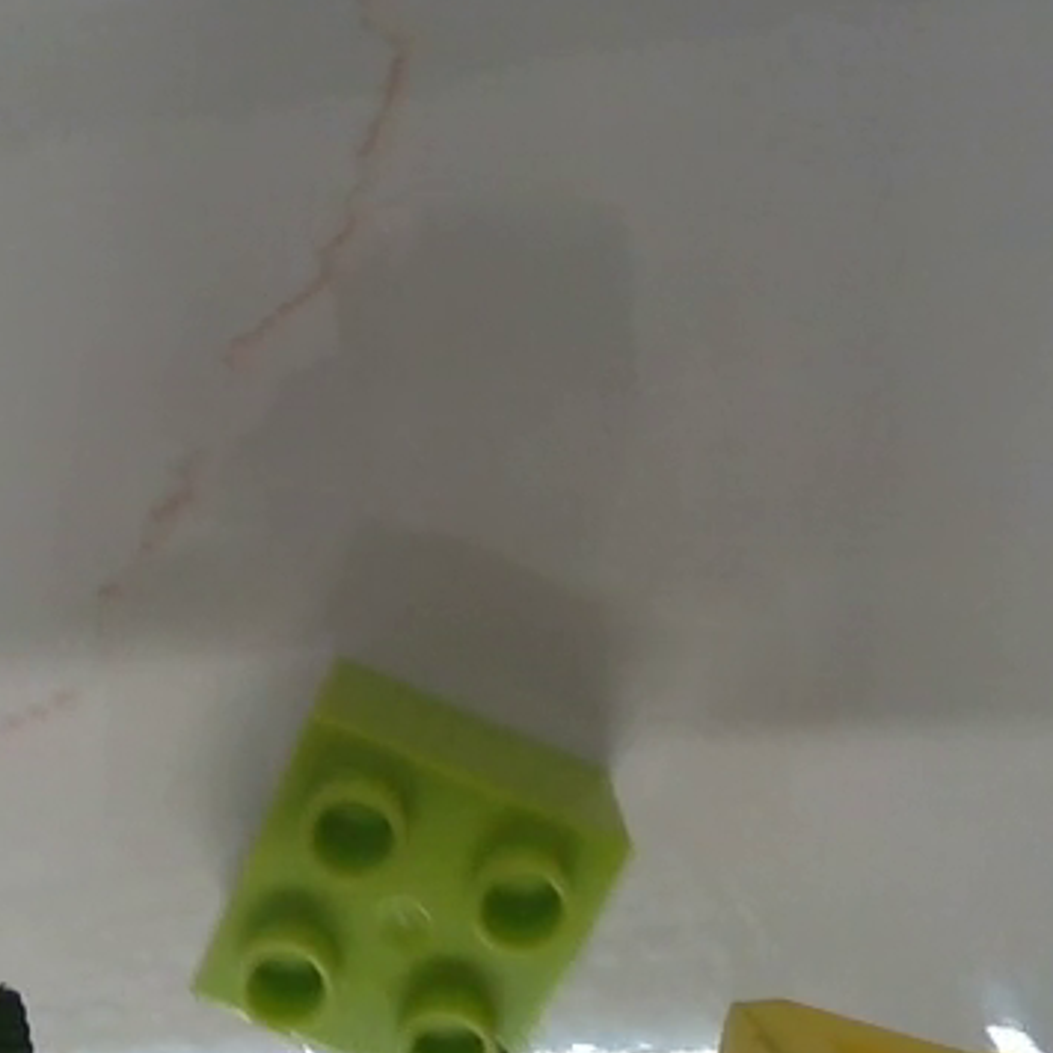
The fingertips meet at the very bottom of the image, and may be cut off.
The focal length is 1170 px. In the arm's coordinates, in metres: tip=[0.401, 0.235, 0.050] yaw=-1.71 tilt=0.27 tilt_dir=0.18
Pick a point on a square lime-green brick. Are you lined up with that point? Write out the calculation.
Square lime-green brick: pixel (431, 867)
Where the gripper would land: (385, 964)
Error right in the picture: about 0.004 m
Error up in the picture: about 0.010 m
Picture right, in the arm's axes = (cos(yaw), sin(yaw)) = (cos(-1.71), sin(-1.71)) = (-0.139, -0.990)
Picture up, in the arm's axes = (-sin(yaw), cos(yaw)) = (0.990, -0.139)
Move = error right * picture right + error up * picture up = 0.004 * (-0.139, -0.990) + 0.010 * (0.990, -0.139) = (0.009, -0.005) m
New position = tip + move = (0.401, 0.235) + (0.009, -0.005) = (0.410, 0.230) m
Length of the move = sqrt(0.009^2 + (-0.005)^2) = 0.010 m
Lined up (within 0.02 m)? 0.010 < 0.02, so yes
